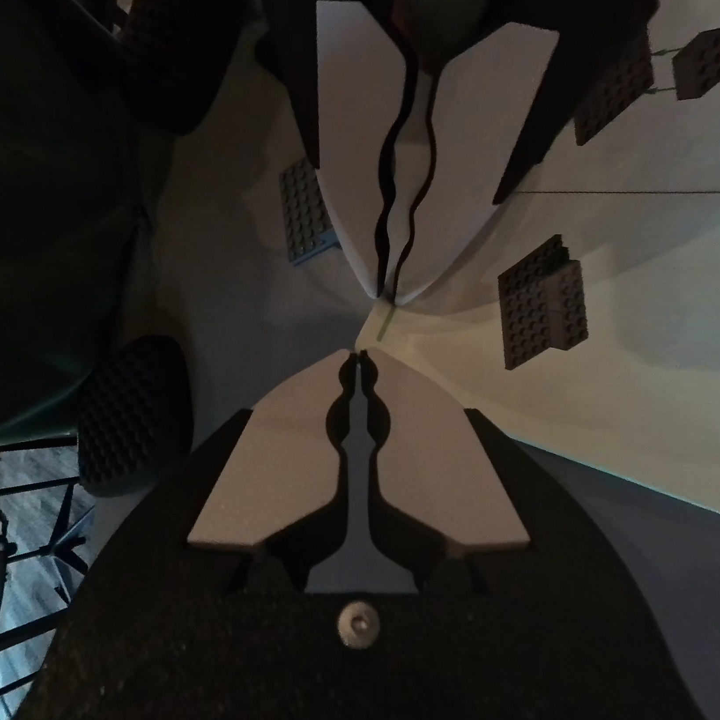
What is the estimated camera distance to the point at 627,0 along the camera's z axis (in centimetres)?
8.6

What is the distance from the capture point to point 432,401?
0.098m

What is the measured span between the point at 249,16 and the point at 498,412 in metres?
0.346

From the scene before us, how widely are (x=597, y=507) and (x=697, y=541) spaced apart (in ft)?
0.091

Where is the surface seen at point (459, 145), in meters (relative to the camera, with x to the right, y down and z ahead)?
(0.030, -0.065, 0.111)

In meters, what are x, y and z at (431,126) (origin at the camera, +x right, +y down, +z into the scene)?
(0.022, -0.071, 0.112)

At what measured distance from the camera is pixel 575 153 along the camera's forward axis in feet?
0.473

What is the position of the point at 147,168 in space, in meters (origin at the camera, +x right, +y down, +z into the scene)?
(-0.210, -0.187, 0.360)

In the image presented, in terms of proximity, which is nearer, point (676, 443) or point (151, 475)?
point (676, 443)

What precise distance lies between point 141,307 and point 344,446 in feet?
0.881

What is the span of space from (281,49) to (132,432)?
0.293 meters

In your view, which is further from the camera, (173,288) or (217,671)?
(173,288)

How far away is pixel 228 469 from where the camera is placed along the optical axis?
0.077 m

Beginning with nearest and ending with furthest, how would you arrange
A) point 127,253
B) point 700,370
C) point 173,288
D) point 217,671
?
point 217,671
point 700,370
point 173,288
point 127,253

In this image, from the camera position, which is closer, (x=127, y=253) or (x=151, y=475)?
(x=151, y=475)

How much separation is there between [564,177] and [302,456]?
5.85 inches

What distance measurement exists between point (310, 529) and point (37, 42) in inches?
16.80

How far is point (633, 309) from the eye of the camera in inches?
5.08

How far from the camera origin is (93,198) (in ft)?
1.063

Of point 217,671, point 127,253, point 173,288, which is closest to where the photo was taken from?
point 217,671

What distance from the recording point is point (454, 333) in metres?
0.164

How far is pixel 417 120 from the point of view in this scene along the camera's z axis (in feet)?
0.631

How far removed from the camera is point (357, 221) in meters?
0.134
